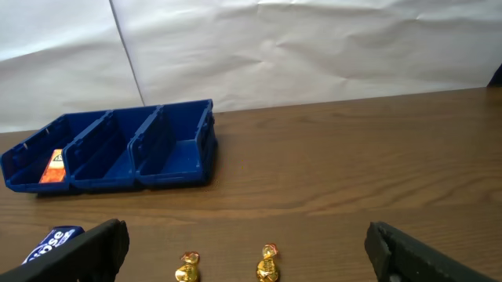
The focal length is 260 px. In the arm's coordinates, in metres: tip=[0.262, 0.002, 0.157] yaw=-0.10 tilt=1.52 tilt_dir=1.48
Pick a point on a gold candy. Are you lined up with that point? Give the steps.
Gold candy: pixel (267, 271)
Going straight down, the gripper lands: below the image
Error right in the image ~ -0.003 m
Error up in the image ~ 0.081 m
Image right, in the arm's axes = (cos(yaw), sin(yaw)) = (cos(-0.10), sin(-0.10)) = (0.995, -0.100)
Image up, in the arm's axes = (-sin(yaw), cos(yaw)) = (0.100, 0.995)
Move = error right * image right + error up * image up = -0.003 * (0.995, -0.100) + 0.081 * (0.100, 0.995) = (0.005, 0.081) m
Goal = tip + move = (0.262, 0.002) + (0.005, 0.081) = (0.267, 0.083) m
Length of the move = sqrt(0.005**2 + 0.081**2) = 0.081 m
Lined up (within 0.02 m)? 0.081 >= 0.02, so no
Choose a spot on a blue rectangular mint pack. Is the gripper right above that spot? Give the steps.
Blue rectangular mint pack: pixel (63, 233)
Going straight down, the gripper lands: below the image
Error right in the image ~ -0.243 m
Error up in the image ~ 0.131 m
Image right, in the arm's axes = (cos(yaw), sin(yaw)) = (cos(-0.10), sin(-0.10)) = (0.995, -0.100)
Image up, in the arm's axes = (-sin(yaw), cos(yaw)) = (0.100, 0.995)
Move = error right * image right + error up * image up = -0.243 * (0.995, -0.100) + 0.131 * (0.100, 0.995) = (-0.229, 0.155) m
Goal = tip + move = (0.262, 0.002) + (-0.229, 0.155) = (0.033, 0.157) m
Length of the move = sqrt((-0.229)**2 + 0.155**2) = 0.277 m
Lined up (within 0.02 m)? 0.277 >= 0.02, so no
